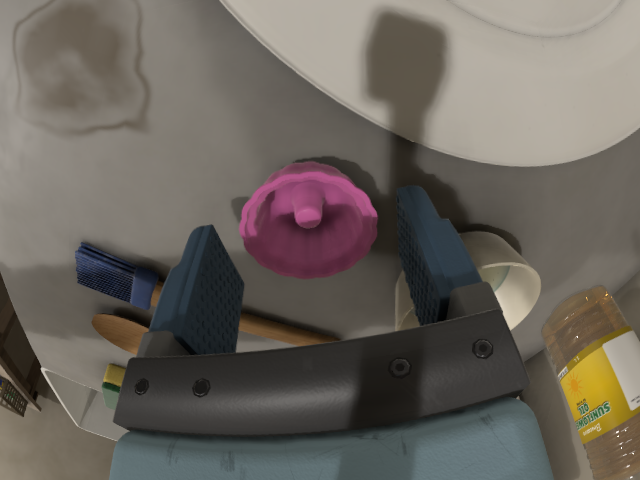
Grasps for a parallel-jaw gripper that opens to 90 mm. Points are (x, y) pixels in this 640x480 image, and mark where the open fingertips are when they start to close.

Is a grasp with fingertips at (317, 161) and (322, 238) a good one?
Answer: No

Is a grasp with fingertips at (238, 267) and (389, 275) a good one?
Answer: No

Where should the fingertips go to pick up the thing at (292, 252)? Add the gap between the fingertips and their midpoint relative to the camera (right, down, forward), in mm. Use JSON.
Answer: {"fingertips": [[225, 207], [390, 202]], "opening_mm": 80, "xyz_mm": [-6, -17, 151]}

